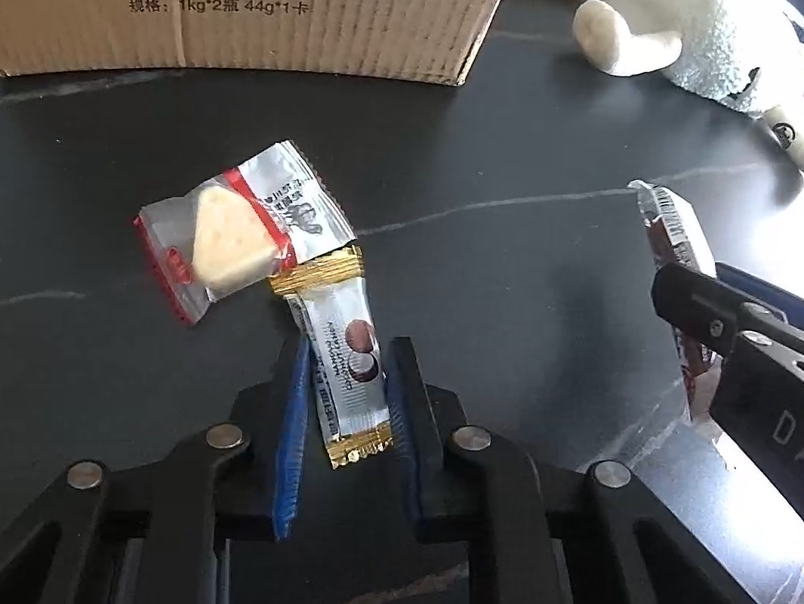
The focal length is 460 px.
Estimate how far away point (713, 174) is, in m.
0.23
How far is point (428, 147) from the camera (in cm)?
18.6
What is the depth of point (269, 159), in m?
0.16
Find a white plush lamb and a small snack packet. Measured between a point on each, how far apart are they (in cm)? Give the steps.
White plush lamb: pixel (698, 21), depth ≈ 22.9 cm
Small snack packet: pixel (324, 291), depth ≈ 13.2 cm
Offset in the image plane ≈ 30.0 cm
Depth offset = 22.9 − 13.2 = 9.7 cm
Distance = √(offset in the image plane² + depth offset²) = √(30.0² + 9.7²) = 31.5 cm
